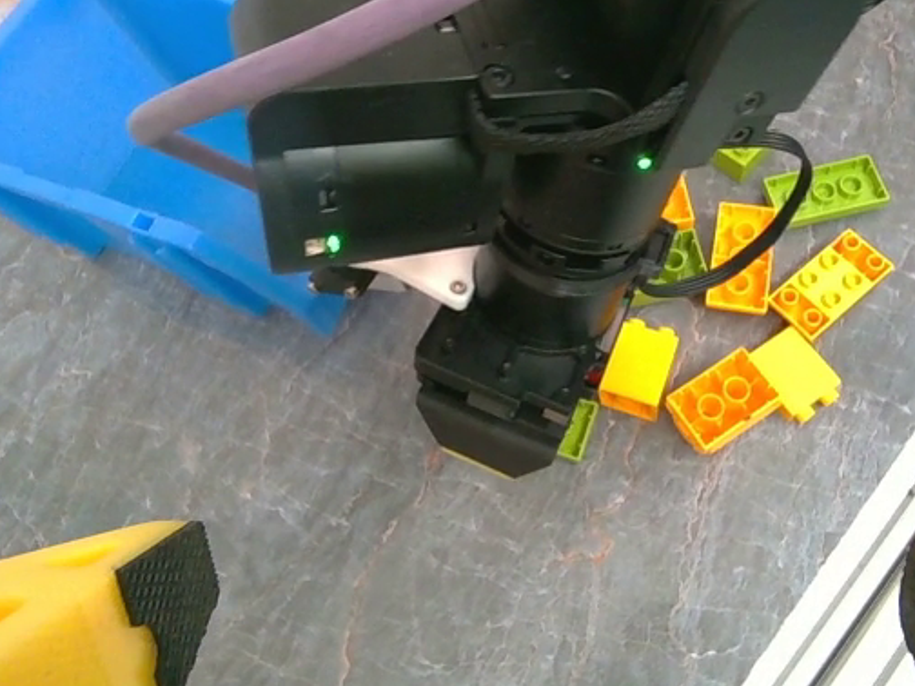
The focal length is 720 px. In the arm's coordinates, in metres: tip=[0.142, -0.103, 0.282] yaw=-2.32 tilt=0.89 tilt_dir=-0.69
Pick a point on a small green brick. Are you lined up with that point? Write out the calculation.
Small green brick: at (736, 164)
Going straight down, the gripper lands at: (614, 607)
Offset right in the image ≈ 0.084 m
Offset up in the image ≈ 0.240 m
Image right, in the arm's axes = (cos(yaw), sin(yaw)) = (cos(-2.32), sin(-2.32)) = (-0.681, -0.732)
Image up, in the arm's axes = (-sin(yaw), cos(yaw)) = (0.732, -0.681)
Move = offset right × image right + offset up × image up = 0.084 × (-0.681, -0.732) + 0.240 × (0.732, -0.681) = (0.118, -0.225) m
Goal = tip + move = (0.142, -0.103) + (0.118, -0.225) = (0.260, -0.328) m
Distance to move = √(0.118² + (-0.225)²) = 0.254 m
Lined up (within 0.02 m)? 0.254 ≥ 0.02, so no
